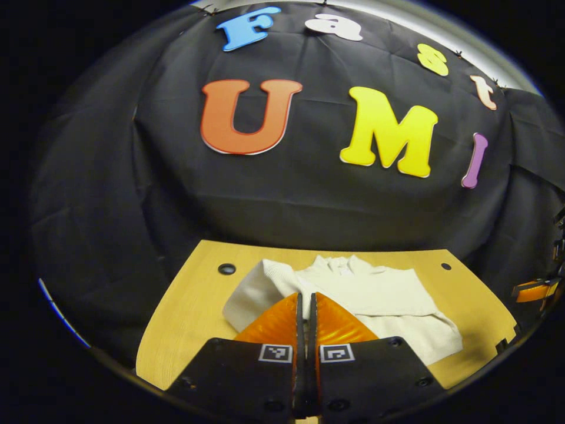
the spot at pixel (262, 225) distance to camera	24.3 inches
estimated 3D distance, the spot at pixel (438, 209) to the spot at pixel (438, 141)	11.8 inches
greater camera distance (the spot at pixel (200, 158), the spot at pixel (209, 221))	the spot at pixel (209, 221)
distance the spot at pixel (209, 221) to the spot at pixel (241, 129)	14.1 inches
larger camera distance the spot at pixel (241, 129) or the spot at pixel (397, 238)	the spot at pixel (397, 238)
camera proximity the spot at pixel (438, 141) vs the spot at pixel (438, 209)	the spot at pixel (438, 141)
